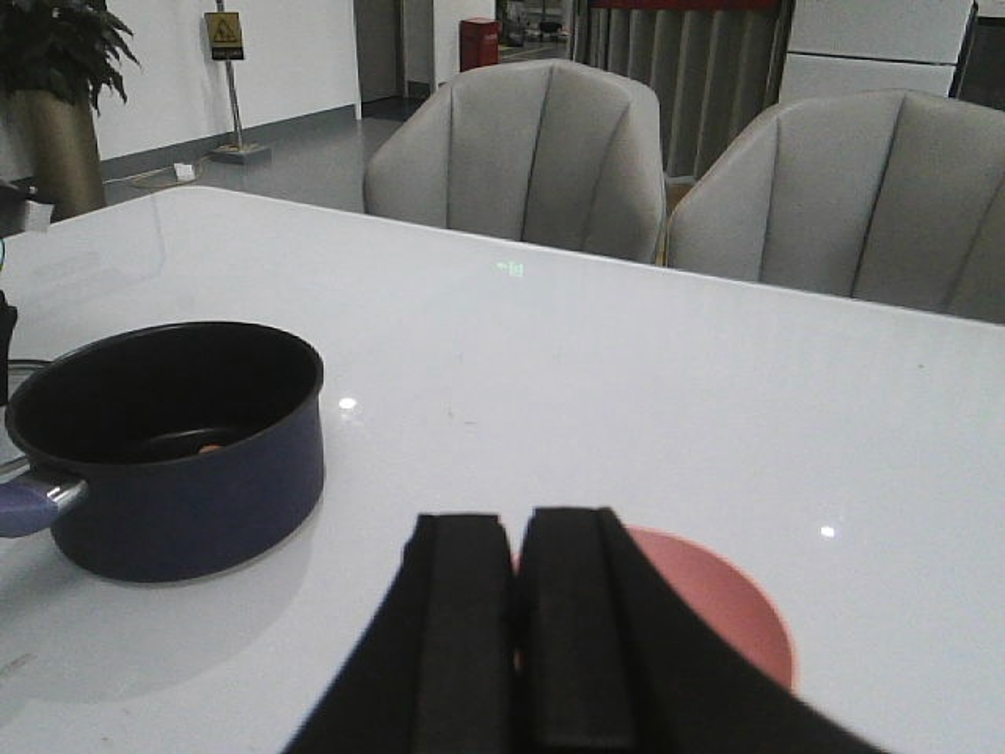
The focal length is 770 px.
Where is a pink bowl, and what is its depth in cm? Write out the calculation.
Location: (738, 605)
Endpoints: (650, 527), (797, 665)
Size in pixels = sqrt((797 - 650)**2 + (665 - 527)**2) = 202 px
Real size ~ 9.1 cm
Distance = focal length * real size / size in pixels = 770 * 9.1 / 202 = 34.7 cm
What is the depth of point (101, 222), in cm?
99.2
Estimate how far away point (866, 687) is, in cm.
38.0
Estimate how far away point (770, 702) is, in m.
0.073
